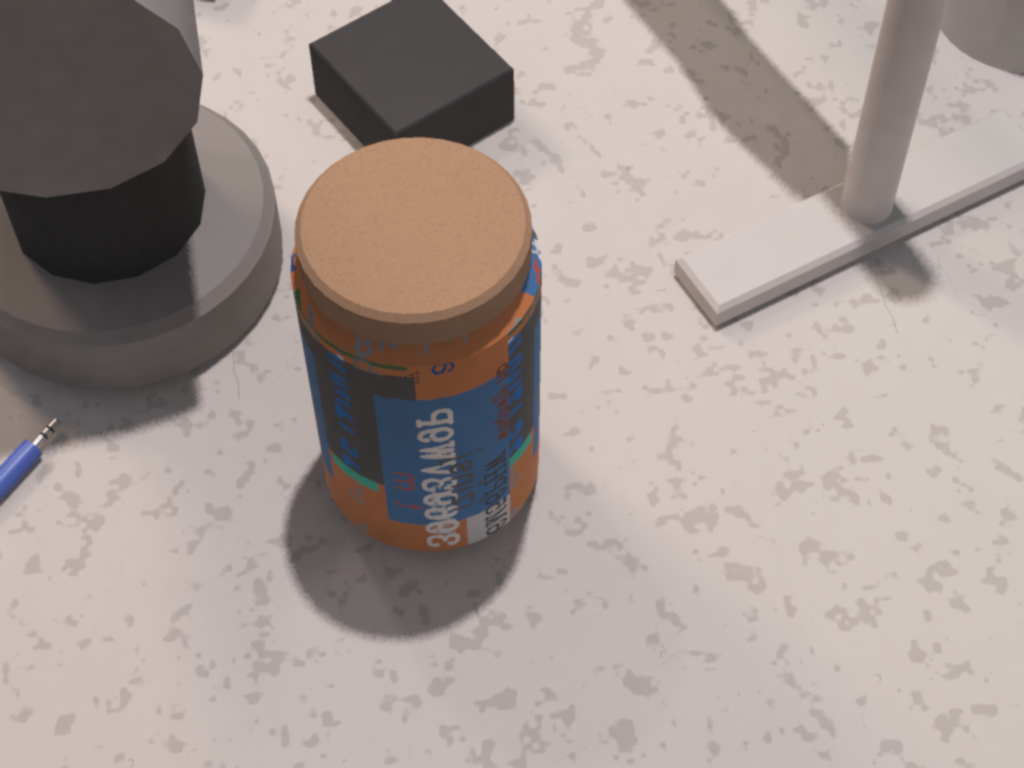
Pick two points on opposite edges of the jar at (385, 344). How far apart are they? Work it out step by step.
Physical size ≈ 7.5 cm
Edges: (302, 344), (540, 344)
Size in pixels = 540 - 302 = 238 px
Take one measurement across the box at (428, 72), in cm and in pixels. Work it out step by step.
Physical size ≈ 8.4 cm
Edges: (313, 74), (513, 72)
Size in pixels = √((513 - 313)² + (74 - 72)²) = 200 px
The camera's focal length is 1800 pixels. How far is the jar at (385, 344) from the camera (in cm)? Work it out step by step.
Depth = focal length × physical size / size in pixels = 1800 × 7.5 / 238 = 56.7 cm
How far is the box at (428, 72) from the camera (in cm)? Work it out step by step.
Depth = focal length × physical size / size in pixels = 1800 × 8.4 / 200 = 75.6 cm
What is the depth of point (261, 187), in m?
0.689
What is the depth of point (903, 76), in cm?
63.8
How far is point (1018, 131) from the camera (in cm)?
73.3
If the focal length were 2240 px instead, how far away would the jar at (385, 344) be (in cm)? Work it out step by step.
Depth = focal length × physical size / size in pixels = 2240 × 7.5 / 238 = 70.6 cm
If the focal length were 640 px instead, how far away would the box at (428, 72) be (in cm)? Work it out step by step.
Depth = focal length × physical size / size in pixels = 640 × 8.4 / 200 = 26.9 cm
